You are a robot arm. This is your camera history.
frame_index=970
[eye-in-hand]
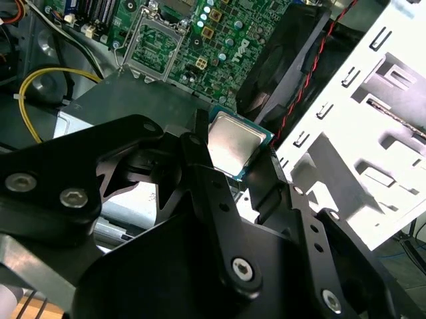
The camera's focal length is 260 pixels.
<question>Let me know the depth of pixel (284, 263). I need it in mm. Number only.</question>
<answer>80</answer>
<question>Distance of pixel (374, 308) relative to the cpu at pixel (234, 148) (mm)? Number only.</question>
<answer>94</answer>
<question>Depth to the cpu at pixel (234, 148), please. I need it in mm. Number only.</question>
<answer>149</answer>
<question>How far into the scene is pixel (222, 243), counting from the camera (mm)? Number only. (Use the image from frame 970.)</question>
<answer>66</answer>
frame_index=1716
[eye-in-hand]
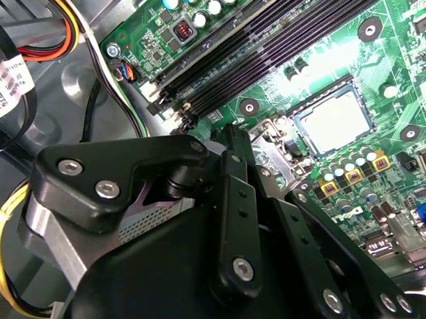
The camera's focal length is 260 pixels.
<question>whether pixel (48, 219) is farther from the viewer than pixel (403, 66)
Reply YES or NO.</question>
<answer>NO</answer>
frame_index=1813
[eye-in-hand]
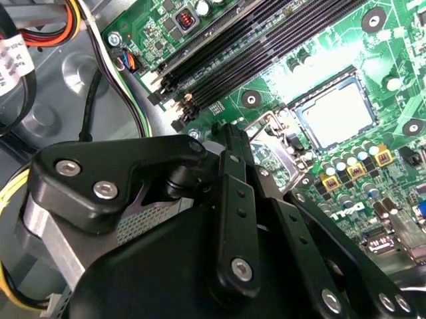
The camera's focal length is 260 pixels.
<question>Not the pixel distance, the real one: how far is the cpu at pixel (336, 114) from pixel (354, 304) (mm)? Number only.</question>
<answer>109</answer>
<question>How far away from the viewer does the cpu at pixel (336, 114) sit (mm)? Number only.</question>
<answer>157</answer>
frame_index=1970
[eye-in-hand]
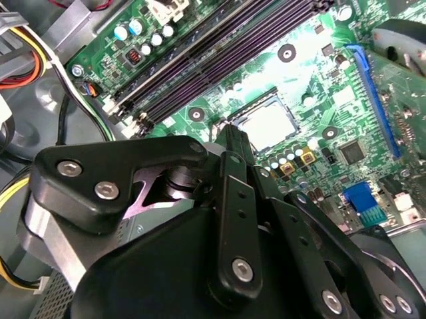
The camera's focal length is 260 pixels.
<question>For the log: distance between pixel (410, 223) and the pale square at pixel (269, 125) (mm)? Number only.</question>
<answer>147</answer>
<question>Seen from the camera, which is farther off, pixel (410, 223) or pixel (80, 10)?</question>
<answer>pixel (410, 223)</answer>
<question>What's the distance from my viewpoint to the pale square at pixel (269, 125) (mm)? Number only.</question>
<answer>196</answer>
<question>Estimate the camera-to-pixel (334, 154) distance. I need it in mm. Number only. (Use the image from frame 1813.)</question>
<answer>179</answer>
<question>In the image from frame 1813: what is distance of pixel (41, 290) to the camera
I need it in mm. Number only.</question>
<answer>156</answer>
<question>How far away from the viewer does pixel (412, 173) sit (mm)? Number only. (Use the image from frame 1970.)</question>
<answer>202</answer>
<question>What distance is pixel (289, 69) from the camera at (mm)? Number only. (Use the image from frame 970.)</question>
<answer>156</answer>
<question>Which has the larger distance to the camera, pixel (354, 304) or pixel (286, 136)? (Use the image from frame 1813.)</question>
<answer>pixel (286, 136)</answer>
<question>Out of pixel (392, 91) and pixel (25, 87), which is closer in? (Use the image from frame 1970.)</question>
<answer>pixel (392, 91)</answer>
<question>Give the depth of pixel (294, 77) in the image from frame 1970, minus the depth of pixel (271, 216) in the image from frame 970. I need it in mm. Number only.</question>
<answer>66</answer>
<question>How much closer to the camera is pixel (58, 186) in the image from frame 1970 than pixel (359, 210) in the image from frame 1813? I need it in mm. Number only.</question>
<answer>138</answer>
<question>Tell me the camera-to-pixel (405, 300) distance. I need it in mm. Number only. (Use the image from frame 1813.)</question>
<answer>83</answer>
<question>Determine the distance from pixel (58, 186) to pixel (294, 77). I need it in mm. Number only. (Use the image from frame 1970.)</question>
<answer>162</answer>
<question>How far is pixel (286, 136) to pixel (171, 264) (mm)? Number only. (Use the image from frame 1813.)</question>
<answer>127</answer>
